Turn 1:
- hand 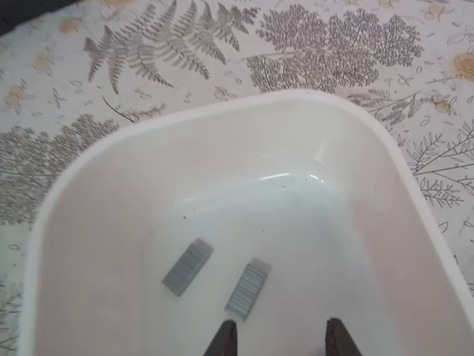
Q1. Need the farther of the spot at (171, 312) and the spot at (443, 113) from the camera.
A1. The spot at (443, 113).

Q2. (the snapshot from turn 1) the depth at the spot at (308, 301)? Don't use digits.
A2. Sixteen centimetres.

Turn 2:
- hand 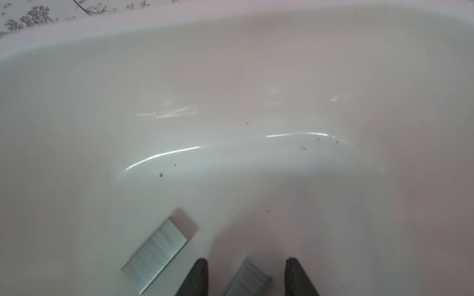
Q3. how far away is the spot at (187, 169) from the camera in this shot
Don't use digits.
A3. Eleven centimetres.

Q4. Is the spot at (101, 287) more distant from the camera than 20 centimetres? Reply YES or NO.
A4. NO.

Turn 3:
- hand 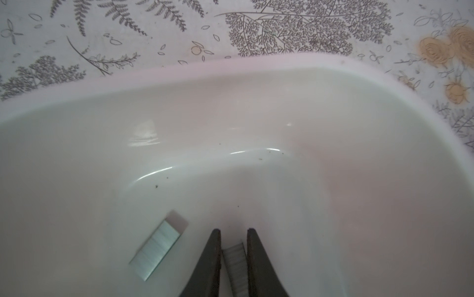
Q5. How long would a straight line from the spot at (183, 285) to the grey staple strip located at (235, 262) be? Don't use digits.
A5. Three centimetres.

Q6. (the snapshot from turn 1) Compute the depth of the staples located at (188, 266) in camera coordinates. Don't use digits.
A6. Eighteen centimetres.

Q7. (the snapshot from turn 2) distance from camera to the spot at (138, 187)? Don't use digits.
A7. Eleven centimetres.

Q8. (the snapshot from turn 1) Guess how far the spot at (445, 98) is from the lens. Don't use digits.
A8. Twenty-one centimetres.

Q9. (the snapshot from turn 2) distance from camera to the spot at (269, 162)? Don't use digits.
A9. Eleven centimetres.

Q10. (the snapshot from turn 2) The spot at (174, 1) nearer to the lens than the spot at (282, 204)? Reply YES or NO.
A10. NO.

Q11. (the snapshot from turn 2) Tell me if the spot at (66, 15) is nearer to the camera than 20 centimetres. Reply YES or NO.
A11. YES.

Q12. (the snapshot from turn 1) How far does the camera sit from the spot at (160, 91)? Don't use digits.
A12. Twenty-five centimetres.

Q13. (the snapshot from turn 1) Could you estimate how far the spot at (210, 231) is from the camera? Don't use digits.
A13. Nineteen centimetres.

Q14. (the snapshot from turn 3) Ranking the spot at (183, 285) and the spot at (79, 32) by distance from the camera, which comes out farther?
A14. The spot at (79, 32).

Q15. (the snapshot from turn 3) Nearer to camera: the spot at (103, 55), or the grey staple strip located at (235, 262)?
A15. The grey staple strip located at (235, 262).

